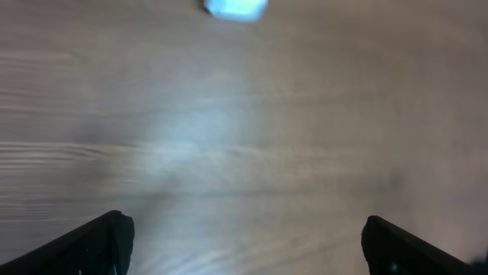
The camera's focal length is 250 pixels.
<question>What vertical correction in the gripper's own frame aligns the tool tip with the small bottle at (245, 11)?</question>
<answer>up 3.2 in</answer>
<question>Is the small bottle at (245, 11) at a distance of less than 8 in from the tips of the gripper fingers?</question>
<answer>no</answer>
